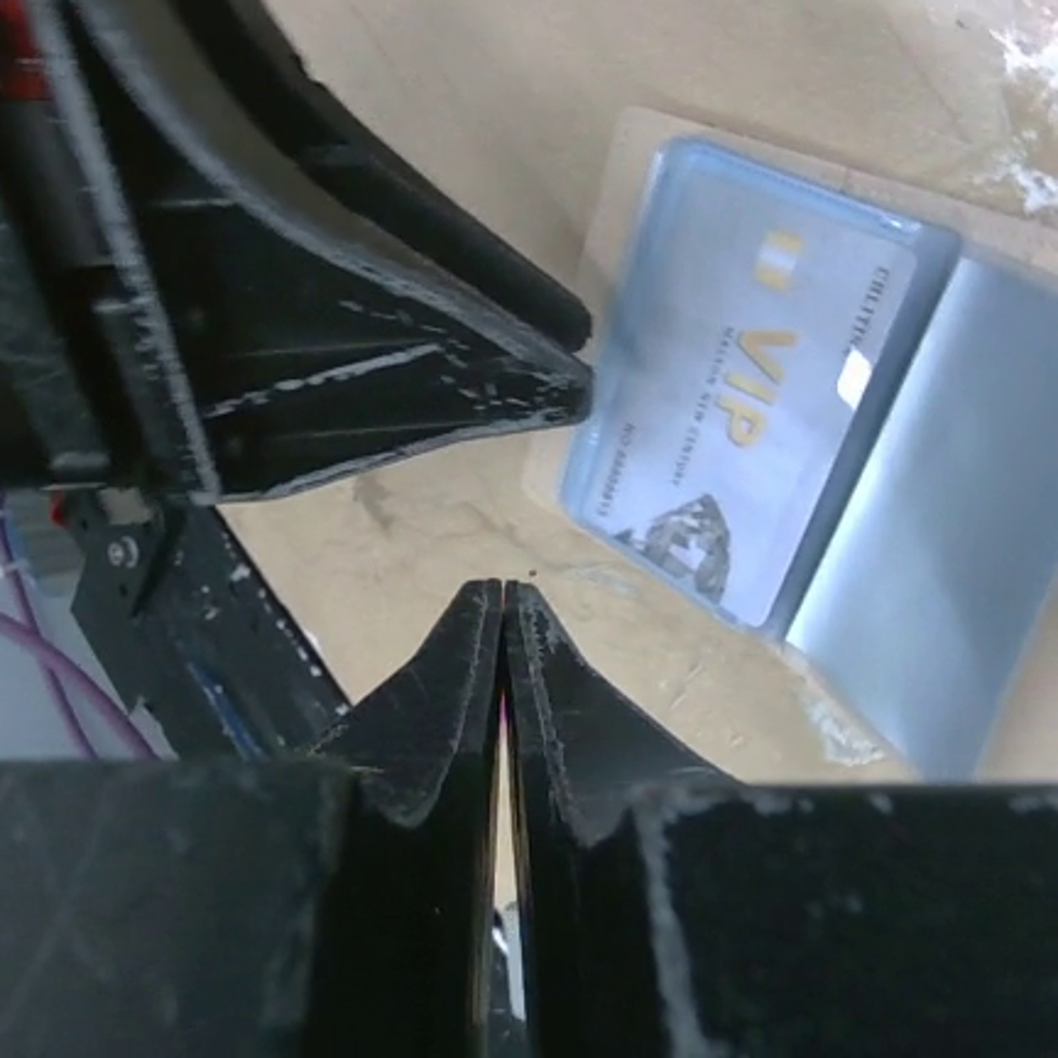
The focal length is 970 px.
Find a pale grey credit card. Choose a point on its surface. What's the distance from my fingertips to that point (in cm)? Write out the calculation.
Where the fingertips would meet: at (500, 601), depth ≈ 14.9 cm
Pale grey credit card: at (765, 285), depth ≈ 19.7 cm
Ahead = object depth − fingertip depth = 19.7 − 14.9 = 4.8 cm
Right of the fingertips ≈ 5.4 cm
Down from the fingertips ≈ -5.9 cm
Distance = √(ahead² + right² + down²) = √(4.8² + 5.4² + (-5.9)²) = 9.3 cm
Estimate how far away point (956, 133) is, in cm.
18.3
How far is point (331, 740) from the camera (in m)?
0.085
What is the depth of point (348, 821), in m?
0.033
